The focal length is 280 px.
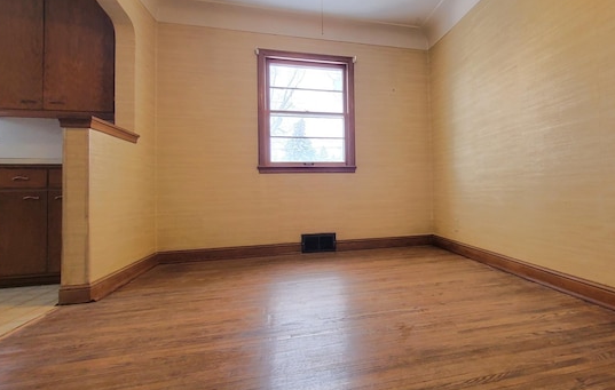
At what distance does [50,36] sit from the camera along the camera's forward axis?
2.64 m

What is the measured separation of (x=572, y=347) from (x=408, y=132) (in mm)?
2859

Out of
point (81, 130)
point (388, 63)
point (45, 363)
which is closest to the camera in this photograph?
point (45, 363)

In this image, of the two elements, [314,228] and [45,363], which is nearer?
[45,363]

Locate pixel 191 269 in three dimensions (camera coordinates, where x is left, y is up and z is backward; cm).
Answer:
(116, -76, -282)

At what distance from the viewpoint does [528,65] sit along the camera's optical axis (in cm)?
226

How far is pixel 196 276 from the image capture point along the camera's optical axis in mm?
2575

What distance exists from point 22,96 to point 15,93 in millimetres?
61

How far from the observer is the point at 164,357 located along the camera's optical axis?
127 centimetres

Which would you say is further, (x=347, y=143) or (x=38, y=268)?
(x=347, y=143)

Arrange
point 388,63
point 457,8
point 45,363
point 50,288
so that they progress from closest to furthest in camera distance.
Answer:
point 45,363 → point 50,288 → point 457,8 → point 388,63

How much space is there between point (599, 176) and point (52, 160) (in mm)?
4204

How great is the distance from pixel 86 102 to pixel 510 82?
3.85 metres

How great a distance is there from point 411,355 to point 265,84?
10.2 ft

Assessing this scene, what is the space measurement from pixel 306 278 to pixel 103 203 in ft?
5.53

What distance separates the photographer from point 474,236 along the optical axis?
2.91m

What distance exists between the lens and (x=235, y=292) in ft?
6.99

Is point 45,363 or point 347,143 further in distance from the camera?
point 347,143

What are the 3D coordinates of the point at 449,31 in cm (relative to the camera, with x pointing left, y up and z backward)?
(-168, 191, -328)

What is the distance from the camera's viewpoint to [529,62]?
7.39 feet

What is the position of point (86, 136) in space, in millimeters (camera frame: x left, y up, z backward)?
(1495, 390, -1945)

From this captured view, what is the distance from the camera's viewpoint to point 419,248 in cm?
344

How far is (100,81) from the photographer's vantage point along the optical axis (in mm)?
2680
